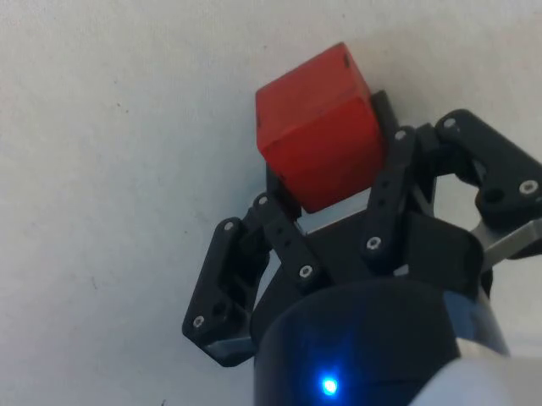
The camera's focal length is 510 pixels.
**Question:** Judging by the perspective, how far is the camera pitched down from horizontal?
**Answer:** 49°

